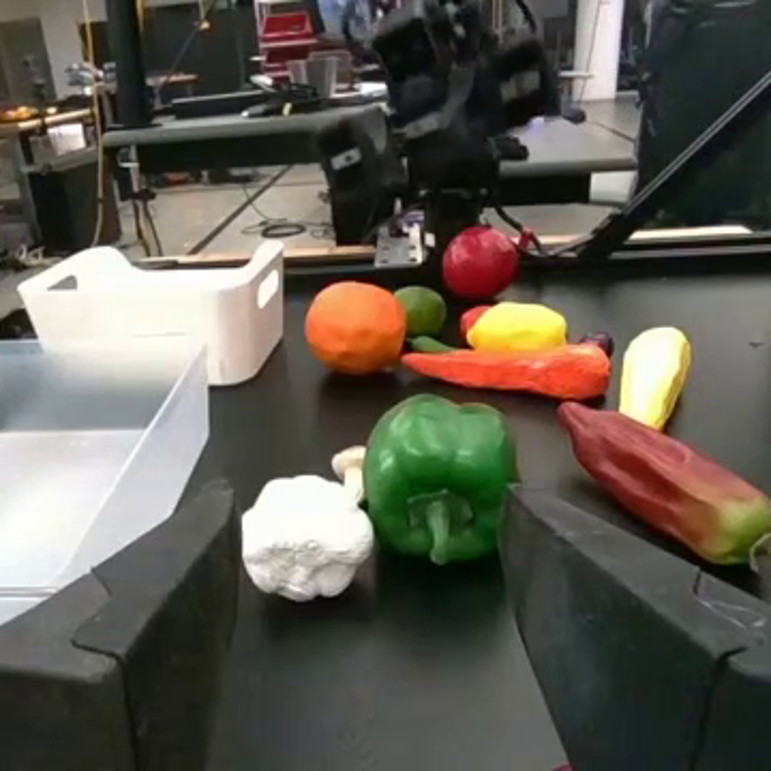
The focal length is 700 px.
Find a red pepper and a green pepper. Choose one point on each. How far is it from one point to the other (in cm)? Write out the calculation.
Red pepper: pixel (682, 493), depth ≈ 32.3 cm
Green pepper: pixel (440, 474), depth ≈ 30.4 cm
Difference across the image ≈ 11.8 cm
Depth difference = 32.3 - 30.4 = 1.9 cm
Total distance = √(difference across the image² + depth difference²) = √(11.8² + 1.9²) = 12.0 cm
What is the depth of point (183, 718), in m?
0.075
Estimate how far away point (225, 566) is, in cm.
9.2
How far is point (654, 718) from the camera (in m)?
0.066
